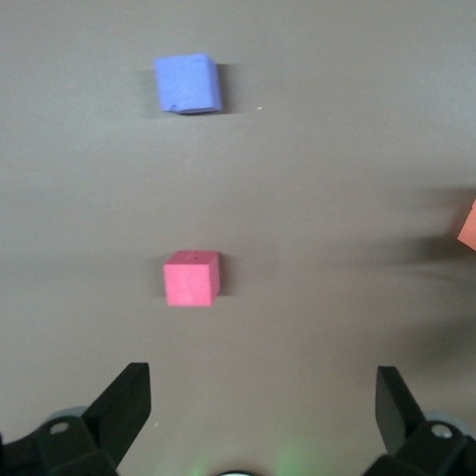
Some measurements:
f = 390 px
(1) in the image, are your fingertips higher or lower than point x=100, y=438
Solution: The fingertips are higher in the image.
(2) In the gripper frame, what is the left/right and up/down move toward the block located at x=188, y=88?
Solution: It's 10.5 centimetres to the left and 21.6 centimetres up.
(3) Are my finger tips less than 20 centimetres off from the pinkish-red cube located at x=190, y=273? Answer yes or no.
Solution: No.
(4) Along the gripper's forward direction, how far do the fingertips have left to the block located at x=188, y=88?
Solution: 30.2 centimetres or so.
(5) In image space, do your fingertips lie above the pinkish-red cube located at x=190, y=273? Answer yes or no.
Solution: No.
